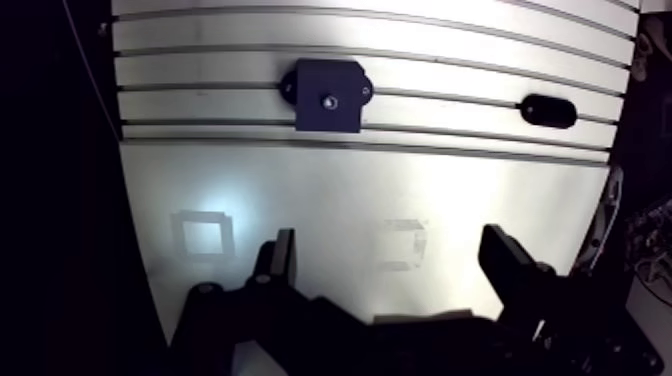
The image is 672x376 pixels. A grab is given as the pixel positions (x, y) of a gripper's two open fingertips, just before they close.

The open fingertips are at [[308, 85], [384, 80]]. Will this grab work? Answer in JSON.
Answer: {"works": false, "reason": "finger_hits_object"}

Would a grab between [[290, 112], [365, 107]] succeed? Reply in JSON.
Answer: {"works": true}

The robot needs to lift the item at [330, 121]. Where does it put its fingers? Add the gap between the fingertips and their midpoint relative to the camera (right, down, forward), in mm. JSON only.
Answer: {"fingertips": [[290, 93], [367, 97]], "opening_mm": 90, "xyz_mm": [9, -113, 441]}

